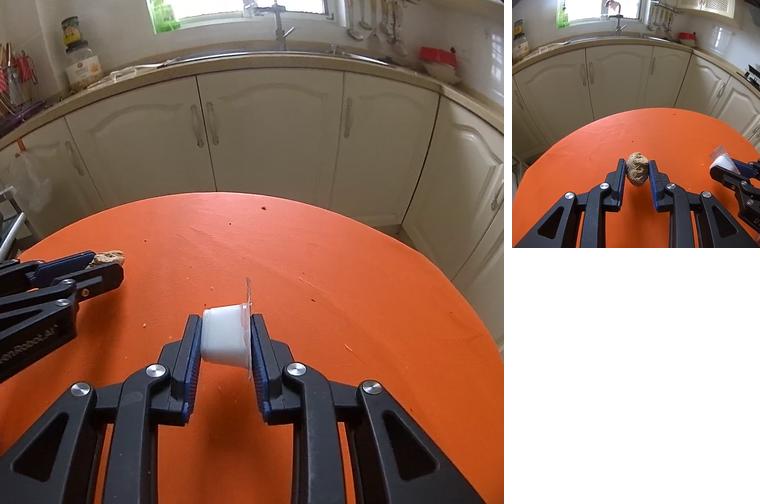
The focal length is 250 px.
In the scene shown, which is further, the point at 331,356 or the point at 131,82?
the point at 131,82

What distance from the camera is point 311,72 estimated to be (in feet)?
1.823

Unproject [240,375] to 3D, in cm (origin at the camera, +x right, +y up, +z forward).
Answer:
(-0.5, -6.8, 12.8)

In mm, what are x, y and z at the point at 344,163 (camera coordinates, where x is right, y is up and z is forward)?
(327, 303, 792)

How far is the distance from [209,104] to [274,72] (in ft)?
0.670

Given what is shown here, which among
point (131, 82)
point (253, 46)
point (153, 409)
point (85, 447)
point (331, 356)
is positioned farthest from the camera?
point (253, 46)

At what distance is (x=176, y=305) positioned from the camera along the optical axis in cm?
16.0

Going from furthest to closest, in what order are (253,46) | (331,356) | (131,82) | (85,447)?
(253,46), (131,82), (331,356), (85,447)

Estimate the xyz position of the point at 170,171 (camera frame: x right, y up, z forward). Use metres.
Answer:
(-0.260, 0.265, 0.754)

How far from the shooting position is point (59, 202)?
767mm

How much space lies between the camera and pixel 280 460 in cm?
9.4

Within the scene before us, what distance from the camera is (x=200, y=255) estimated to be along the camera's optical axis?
188 mm

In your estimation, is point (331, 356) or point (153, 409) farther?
point (331, 356)

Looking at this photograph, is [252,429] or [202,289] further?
[202,289]

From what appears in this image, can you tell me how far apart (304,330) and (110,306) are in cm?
13.7

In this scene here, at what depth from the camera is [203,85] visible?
1.852ft

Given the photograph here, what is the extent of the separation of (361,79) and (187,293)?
770 millimetres

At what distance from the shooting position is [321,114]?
0.657 metres

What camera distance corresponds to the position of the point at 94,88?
0.559 metres

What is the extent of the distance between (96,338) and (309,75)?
74.6cm

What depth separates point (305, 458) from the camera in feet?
0.148

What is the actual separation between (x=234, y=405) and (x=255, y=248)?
0.112 meters

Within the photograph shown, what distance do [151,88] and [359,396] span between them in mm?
753
